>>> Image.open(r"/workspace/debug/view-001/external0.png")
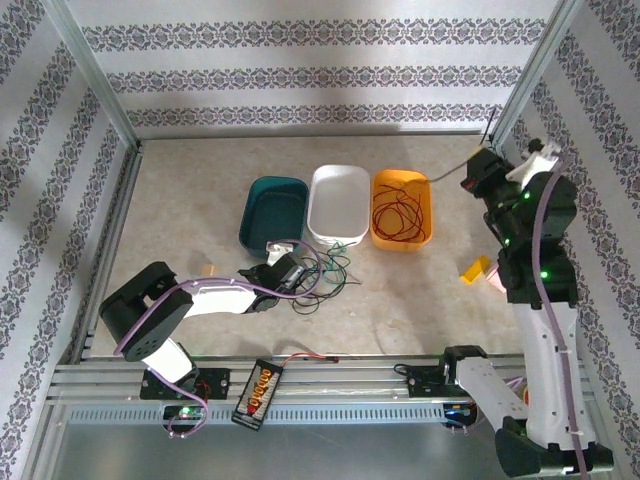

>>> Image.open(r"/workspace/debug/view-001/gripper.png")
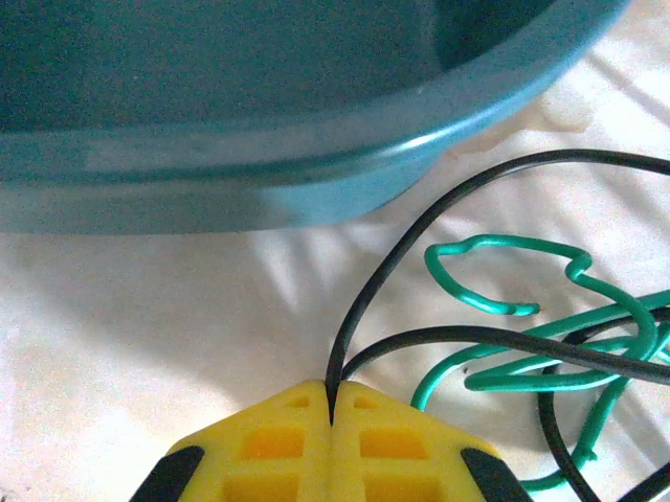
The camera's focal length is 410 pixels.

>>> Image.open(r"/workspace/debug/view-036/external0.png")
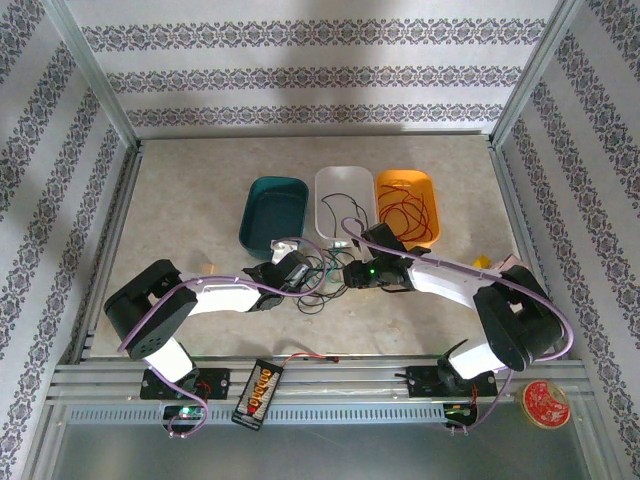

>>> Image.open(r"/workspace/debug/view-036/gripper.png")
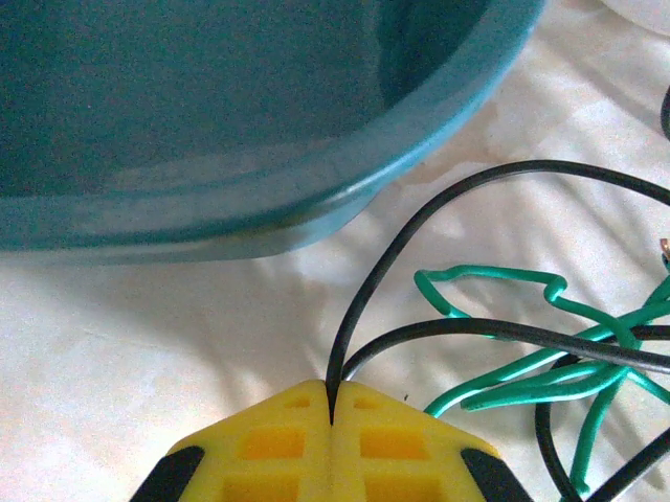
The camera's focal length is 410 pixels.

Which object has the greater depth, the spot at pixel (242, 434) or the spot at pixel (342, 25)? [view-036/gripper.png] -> spot at pixel (342, 25)
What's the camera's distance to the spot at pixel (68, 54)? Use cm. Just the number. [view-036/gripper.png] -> 11.6
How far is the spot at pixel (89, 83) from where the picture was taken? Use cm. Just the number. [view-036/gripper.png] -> 11.5
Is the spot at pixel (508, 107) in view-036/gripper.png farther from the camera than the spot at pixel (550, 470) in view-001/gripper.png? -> yes
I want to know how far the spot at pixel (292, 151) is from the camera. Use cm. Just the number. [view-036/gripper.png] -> 11.1
